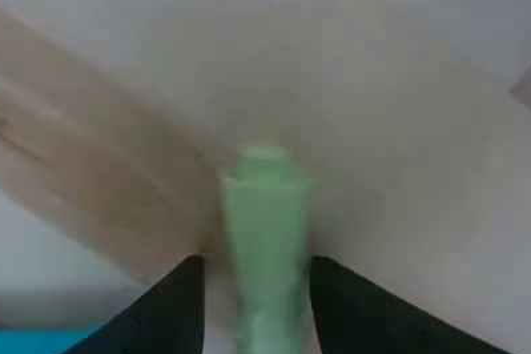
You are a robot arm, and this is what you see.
(1) Fingertips to the green marker at pixel <262, 241>, what's the distance? (Unit: centimeters) Tell me briefly.
Solution: Roughly 0.9 centimeters.
